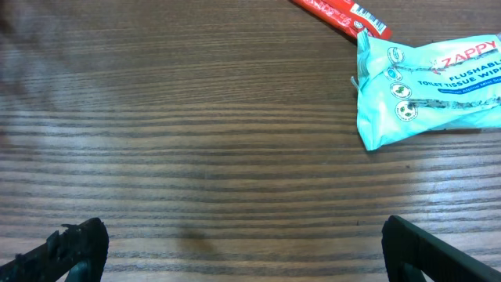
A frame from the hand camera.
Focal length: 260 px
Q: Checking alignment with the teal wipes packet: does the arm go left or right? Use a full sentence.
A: The side of the gripper that the teal wipes packet is on is the right.
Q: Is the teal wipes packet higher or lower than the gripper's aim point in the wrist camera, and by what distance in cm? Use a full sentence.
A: In the tool frame, the teal wipes packet's up/down displacement from the approach line is 3.0 cm up.
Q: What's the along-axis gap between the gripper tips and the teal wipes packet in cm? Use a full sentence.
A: Only counting the approach direction, the teal wipes packet is forward of the fingertip plane by 10.2 cm.
